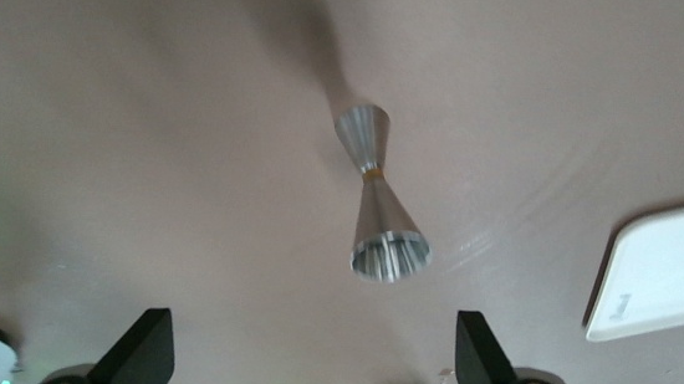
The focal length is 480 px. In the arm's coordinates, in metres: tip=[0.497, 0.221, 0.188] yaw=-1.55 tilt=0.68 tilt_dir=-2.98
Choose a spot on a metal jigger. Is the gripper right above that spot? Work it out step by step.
Metal jigger: at (392, 250)
Spot straight below the gripper: (288, 46)
Error right in the picture ~ 0.048 m
Error up in the picture ~ -0.076 m
Picture right, in the arm's axes = (cos(yaw), sin(yaw)) = (cos(-1.55), sin(-1.55)) = (0.021, -1.000)
Picture up, in the arm's axes = (-sin(yaw), cos(yaw)) = (1.000, 0.021)
Move = error right * picture right + error up * picture up = 0.048 * (0.021, -1.000) + (-0.076) * (1.000, 0.021) = (-0.075, -0.050) m
Target = tip + move = (0.497, 0.221) + (-0.075, -0.050) = (0.422, 0.171) m
Distance to move = sqrt((-0.075)**2 + (-0.050)**2) = 0.090 m
Lined up (within 0.02 m)? 0.090 >= 0.02, so no
